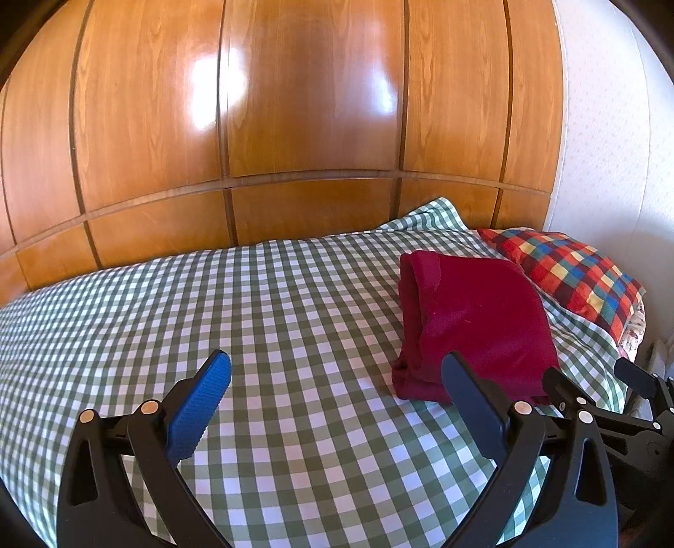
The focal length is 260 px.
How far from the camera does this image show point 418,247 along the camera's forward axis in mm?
548

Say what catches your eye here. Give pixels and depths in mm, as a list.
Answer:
- red garment (476, 329): 242 mm
- headboard (295, 127): 466 mm

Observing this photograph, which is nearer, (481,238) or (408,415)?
(408,415)

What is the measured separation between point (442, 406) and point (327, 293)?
237 mm

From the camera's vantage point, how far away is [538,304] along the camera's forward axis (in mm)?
264

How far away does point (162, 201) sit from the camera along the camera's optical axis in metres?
0.458

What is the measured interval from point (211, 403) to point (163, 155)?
0.542m

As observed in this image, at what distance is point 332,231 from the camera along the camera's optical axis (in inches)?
24.33

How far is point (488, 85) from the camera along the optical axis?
46.9 cm

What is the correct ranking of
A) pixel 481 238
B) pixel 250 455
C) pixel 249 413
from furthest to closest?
pixel 481 238, pixel 249 413, pixel 250 455

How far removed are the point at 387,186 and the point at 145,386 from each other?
61.8cm

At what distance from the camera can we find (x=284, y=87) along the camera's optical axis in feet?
1.346

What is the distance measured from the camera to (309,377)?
0.267m

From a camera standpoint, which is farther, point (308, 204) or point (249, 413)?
point (308, 204)

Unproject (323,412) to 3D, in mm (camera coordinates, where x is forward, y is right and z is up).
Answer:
(231, -12, -129)

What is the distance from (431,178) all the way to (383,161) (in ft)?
0.493

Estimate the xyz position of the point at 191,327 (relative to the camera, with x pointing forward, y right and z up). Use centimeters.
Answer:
(31.7, -20.0, -6.6)

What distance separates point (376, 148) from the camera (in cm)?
53.4
